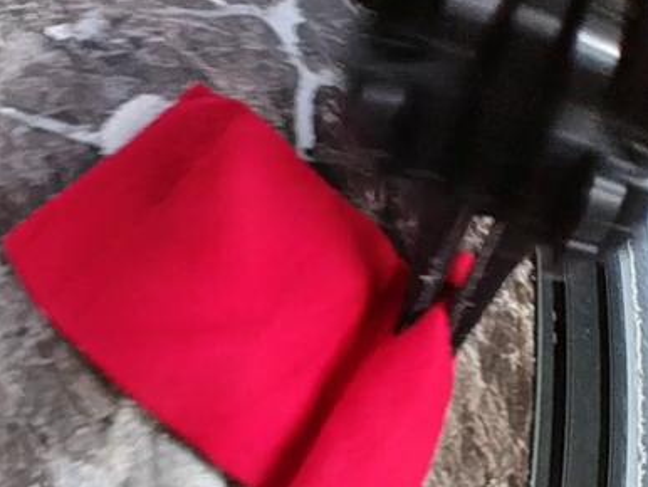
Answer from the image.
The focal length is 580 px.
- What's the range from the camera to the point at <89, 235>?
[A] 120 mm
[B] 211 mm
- [A] 120 mm
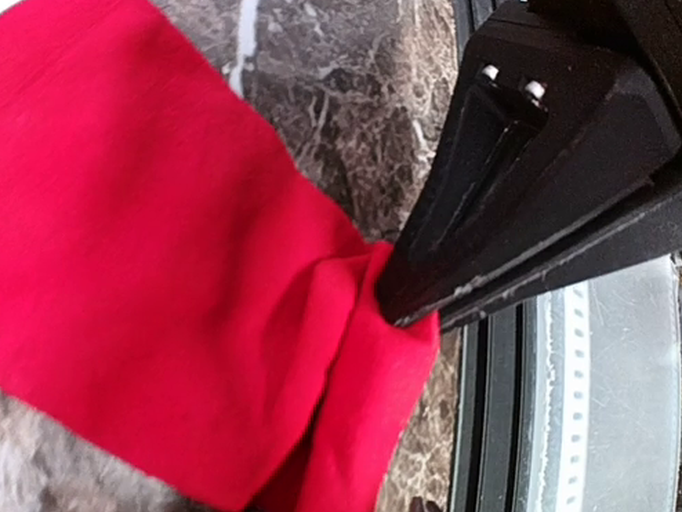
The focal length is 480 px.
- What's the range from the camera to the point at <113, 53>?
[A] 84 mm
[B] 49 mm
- [A] 84 mm
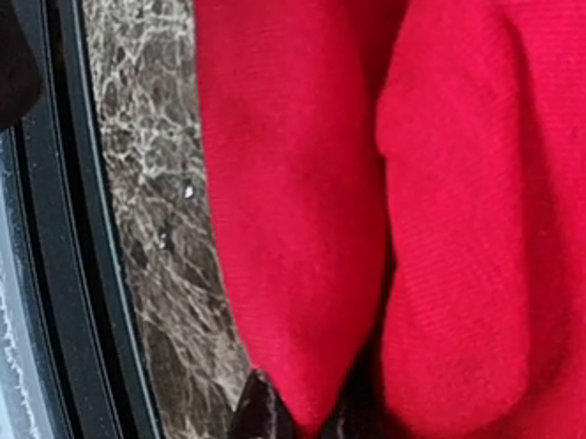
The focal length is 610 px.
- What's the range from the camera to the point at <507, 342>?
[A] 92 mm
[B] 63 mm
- [B] 63 mm
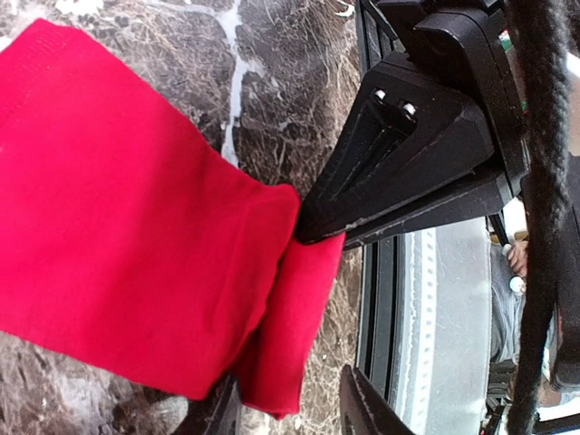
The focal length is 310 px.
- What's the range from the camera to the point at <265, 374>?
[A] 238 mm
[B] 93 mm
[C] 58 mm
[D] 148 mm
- [B] 93 mm
